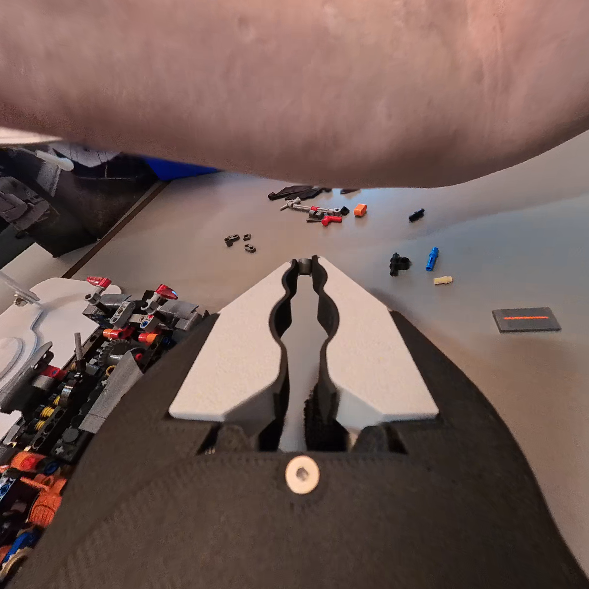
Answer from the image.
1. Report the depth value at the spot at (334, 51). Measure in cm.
10.8 centimeters
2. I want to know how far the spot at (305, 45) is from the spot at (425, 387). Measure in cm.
13.1 centimeters
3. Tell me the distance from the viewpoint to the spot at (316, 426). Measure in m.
0.166 meters
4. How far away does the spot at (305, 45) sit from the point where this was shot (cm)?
10.4 centimeters
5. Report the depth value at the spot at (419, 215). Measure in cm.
25.2 centimeters
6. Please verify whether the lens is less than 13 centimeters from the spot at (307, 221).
no
